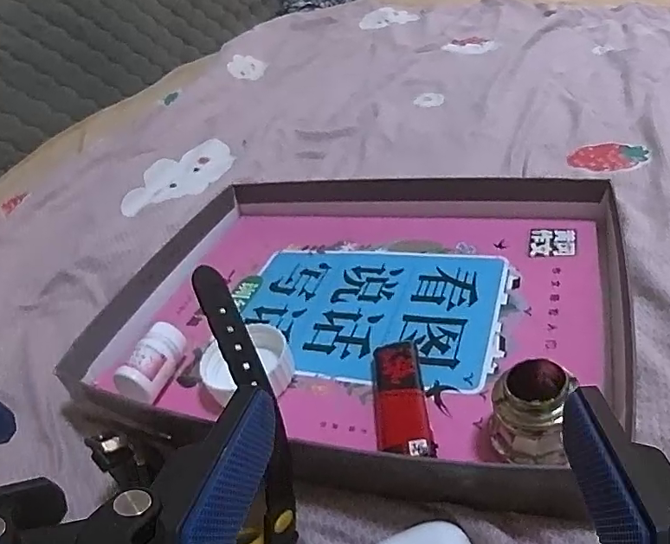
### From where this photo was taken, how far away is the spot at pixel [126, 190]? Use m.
In camera coordinates, the spot at pixel [126, 190] has a depth of 0.554 meters.

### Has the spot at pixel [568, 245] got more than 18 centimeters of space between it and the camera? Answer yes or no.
yes

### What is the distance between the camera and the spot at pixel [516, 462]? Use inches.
Relative to the camera, the spot at pixel [516, 462] sits at a depth of 8.0 inches.

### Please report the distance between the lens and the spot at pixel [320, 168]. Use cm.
In this image, the depth of the spot at pixel [320, 168] is roughly 51.6 centimeters.

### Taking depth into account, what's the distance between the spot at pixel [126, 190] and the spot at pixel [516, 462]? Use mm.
A string stretched from the spot at pixel [126, 190] to the spot at pixel [516, 462] would measure 493 millimeters.

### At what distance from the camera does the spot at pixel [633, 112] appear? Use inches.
The spot at pixel [633, 112] has a depth from the camera of 18.4 inches.

